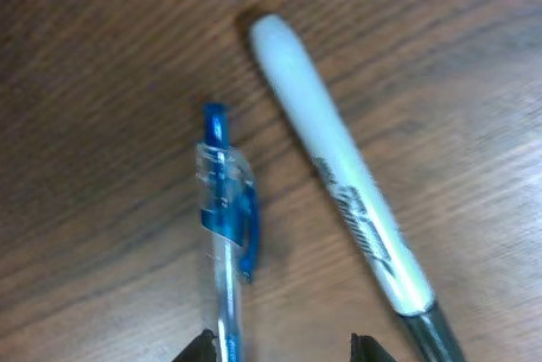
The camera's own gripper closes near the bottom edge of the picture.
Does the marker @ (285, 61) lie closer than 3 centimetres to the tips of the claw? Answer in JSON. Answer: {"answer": false}
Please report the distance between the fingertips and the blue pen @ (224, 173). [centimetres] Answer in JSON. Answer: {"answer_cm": 4.9}
